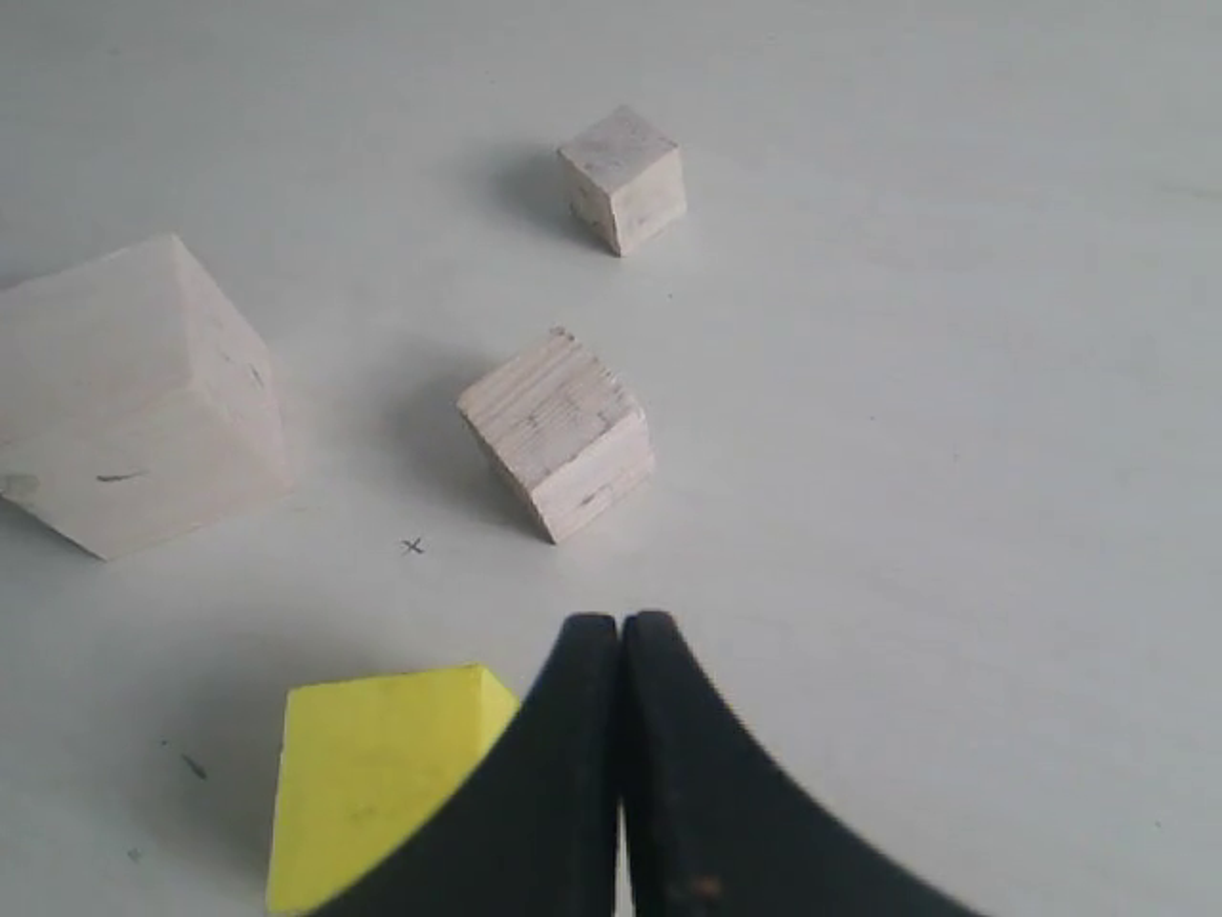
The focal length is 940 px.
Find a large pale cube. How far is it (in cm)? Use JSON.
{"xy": [130, 394], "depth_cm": 32.6}
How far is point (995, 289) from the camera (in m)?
0.384
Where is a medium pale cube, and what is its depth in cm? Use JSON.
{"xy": [558, 432], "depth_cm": 32.4}
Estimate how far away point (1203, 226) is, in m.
0.384
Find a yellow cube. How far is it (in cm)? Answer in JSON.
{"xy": [375, 780], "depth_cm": 26.5}
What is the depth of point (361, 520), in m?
0.379
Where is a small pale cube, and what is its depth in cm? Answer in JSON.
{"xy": [623, 176], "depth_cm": 39.4}
